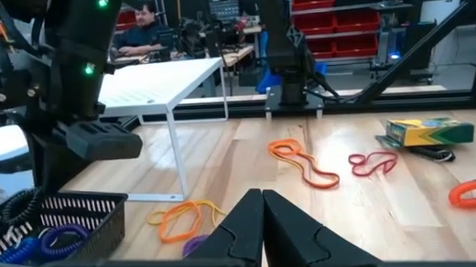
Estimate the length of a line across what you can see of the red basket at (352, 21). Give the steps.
Real span ≈ 50.7 cm
Opposite edges: (334, 22), (380, 19)
Span in pixels = sqrt((380 - 334)^2 + (22 - 19)^2) = 46 px
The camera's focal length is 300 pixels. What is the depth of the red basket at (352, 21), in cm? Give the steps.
Distance from the camera = focal length * real span / span in pixels = 300 * 50.7 / 46 = 330.7 cm
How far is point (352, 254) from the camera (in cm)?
6.0
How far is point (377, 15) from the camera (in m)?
3.40
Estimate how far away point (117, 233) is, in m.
0.32
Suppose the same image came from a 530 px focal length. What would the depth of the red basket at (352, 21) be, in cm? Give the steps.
Distance from the camera = focal length * real span / span in pixels = 530 * 50.7 / 46 = 584.2 cm
